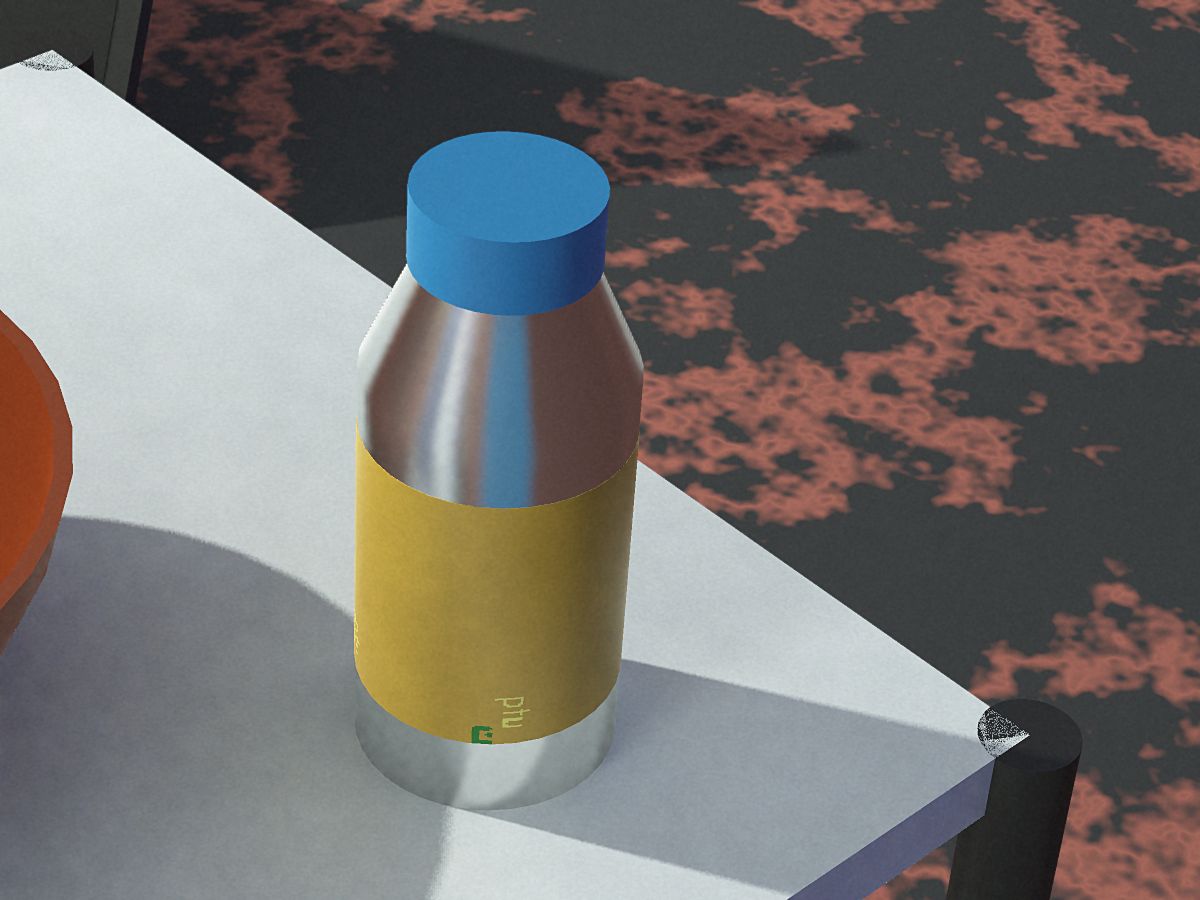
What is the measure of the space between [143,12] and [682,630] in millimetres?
539

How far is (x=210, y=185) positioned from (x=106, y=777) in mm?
178

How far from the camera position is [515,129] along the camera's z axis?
1.12m

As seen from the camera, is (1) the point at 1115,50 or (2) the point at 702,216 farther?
(1) the point at 1115,50

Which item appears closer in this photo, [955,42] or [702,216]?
[702,216]

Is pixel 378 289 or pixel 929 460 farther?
pixel 929 460

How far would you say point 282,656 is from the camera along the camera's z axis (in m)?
0.52

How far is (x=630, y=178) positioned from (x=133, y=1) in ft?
0.63

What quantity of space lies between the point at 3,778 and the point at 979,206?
25.82 inches

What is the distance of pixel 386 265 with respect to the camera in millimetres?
1042

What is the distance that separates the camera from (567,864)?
488mm

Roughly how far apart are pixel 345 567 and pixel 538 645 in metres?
0.08

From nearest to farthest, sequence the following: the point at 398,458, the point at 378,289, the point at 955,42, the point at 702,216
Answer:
the point at 398,458
the point at 378,289
the point at 702,216
the point at 955,42

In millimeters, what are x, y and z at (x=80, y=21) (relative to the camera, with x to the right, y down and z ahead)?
(-175, -145, 1020)

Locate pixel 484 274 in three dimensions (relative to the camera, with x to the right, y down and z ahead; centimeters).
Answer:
(-1.7, -2.6, 44.0)

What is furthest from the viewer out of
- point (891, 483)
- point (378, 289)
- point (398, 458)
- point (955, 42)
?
point (955, 42)

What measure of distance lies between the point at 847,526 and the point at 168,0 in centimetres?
39.1

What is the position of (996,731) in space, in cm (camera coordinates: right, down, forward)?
(6.8, 4.8, 51.9)

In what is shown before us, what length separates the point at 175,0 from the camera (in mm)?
1176

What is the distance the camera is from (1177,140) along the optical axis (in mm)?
1136

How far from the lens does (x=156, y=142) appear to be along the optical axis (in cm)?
65.1

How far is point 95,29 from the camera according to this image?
101.9 cm

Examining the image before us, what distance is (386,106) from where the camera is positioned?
1123 mm
